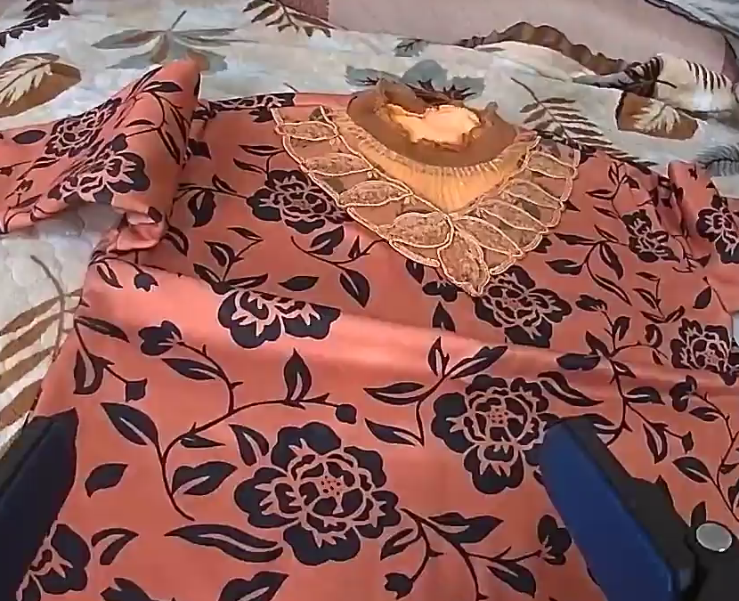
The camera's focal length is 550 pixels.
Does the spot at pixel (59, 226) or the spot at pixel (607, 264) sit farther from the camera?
The spot at pixel (607, 264).

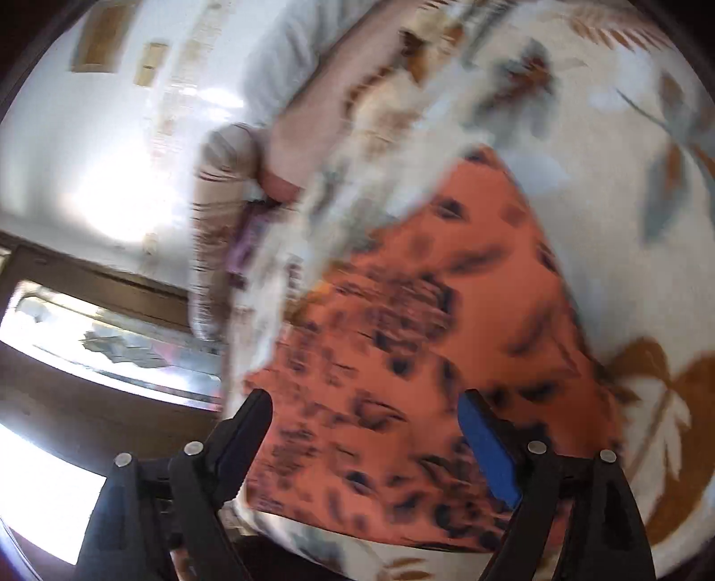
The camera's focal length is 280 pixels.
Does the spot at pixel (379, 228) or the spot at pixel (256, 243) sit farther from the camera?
The spot at pixel (256, 243).

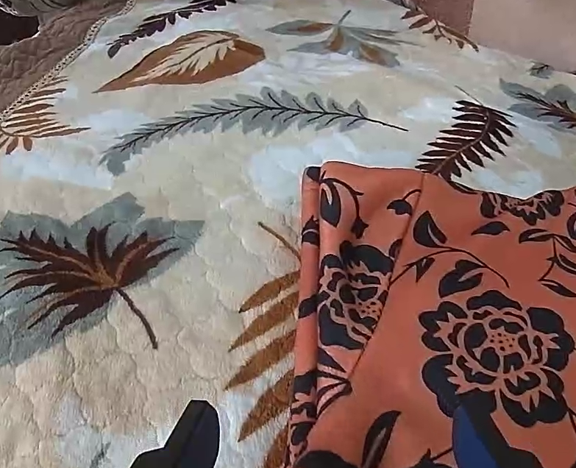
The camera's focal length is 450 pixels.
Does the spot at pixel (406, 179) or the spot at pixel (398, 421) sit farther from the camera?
The spot at pixel (406, 179).

